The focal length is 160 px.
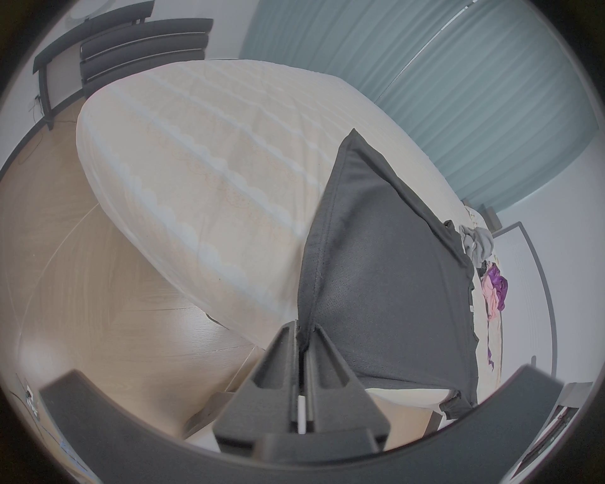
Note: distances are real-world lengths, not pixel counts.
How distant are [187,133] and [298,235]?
184mm

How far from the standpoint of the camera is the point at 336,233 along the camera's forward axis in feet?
0.591

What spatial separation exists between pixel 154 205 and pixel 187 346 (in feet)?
1.506

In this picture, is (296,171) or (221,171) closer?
(221,171)

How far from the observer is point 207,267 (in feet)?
0.419

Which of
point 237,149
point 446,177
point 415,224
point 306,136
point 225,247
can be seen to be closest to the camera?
point 225,247

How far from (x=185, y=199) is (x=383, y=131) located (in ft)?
2.356

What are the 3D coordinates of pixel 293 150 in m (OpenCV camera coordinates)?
(-0.012, -0.133, 0.218)

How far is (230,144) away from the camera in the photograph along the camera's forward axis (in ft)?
0.561

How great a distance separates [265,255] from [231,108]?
0.241 metres

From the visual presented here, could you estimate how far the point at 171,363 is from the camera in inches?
12.47

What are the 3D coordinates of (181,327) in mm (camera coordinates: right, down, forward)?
(-351, 252, 376)

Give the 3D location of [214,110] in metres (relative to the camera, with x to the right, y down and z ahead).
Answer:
(-0.129, -0.194, 0.183)

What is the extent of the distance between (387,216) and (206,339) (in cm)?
55.7

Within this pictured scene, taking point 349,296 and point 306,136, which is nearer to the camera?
point 349,296

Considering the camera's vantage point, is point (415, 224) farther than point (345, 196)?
Yes

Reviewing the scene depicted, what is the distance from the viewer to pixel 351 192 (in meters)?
0.221

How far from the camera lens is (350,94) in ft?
2.237

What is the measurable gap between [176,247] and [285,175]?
142 mm

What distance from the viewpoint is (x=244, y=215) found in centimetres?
14.9

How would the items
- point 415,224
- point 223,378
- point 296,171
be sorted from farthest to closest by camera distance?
point 223,378, point 415,224, point 296,171

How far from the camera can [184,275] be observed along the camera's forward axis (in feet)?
0.458

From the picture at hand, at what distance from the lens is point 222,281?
130mm
